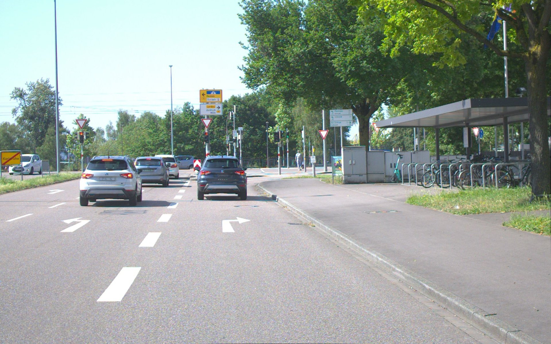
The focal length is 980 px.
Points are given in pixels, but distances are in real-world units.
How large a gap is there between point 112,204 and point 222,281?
1926cm

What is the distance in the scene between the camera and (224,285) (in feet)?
38.5

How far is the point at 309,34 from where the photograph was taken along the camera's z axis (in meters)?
43.9

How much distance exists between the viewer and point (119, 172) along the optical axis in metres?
29.4

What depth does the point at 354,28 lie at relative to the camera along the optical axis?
44.0 meters

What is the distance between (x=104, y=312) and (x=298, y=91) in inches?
1436

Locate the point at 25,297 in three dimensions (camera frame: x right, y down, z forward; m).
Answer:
(-2.70, 1.39, 10.70)

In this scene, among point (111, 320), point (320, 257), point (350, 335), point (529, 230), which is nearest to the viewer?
point (350, 335)

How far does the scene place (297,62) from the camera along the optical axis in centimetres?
4481

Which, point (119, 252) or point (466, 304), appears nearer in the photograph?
point (466, 304)

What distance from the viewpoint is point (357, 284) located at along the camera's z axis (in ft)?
39.4

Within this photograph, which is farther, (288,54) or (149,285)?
(288,54)

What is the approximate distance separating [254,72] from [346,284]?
37601 millimetres

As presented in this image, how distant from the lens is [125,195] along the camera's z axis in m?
29.3

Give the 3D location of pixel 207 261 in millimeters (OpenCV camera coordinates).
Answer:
(-967, 1354, 14425)

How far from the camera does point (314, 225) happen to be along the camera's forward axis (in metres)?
22.1

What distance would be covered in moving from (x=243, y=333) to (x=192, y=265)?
5354 millimetres

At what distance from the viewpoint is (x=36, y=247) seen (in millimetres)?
16383

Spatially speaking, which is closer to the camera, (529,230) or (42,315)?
(42,315)

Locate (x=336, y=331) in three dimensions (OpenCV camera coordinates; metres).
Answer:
(0.55, 1.43, 8.65)

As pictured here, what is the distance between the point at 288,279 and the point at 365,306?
2.03 meters

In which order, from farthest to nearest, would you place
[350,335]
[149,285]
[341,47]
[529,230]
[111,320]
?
[341,47] > [529,230] > [149,285] > [111,320] > [350,335]

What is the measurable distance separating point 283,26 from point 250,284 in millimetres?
33883
